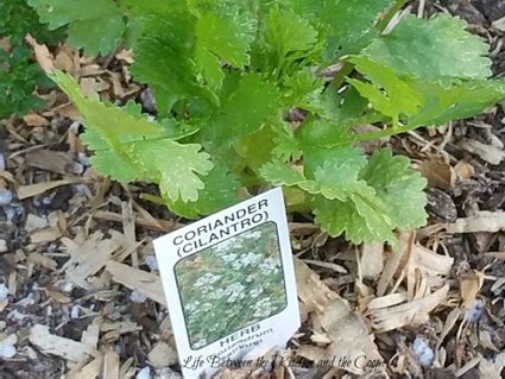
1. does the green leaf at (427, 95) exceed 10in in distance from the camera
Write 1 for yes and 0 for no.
1
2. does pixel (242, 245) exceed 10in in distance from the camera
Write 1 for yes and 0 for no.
1
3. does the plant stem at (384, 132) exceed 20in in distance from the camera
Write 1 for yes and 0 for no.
0
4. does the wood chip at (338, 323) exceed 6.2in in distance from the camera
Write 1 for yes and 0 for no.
1
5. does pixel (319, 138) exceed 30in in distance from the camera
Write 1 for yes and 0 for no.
0
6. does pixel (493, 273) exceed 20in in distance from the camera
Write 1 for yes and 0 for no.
0
